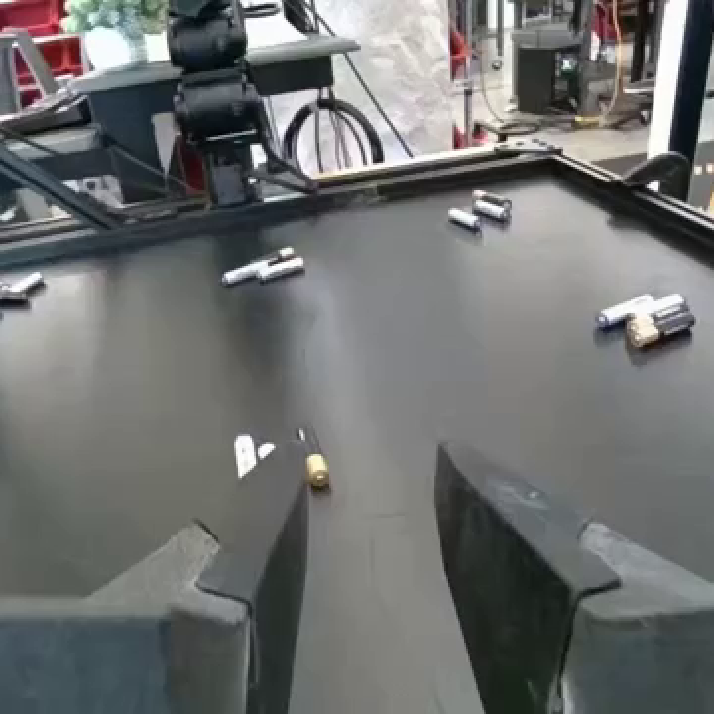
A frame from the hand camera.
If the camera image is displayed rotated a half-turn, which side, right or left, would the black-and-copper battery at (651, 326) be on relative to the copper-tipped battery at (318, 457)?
left
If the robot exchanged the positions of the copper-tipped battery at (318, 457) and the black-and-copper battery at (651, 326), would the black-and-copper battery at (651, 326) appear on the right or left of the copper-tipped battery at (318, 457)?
left
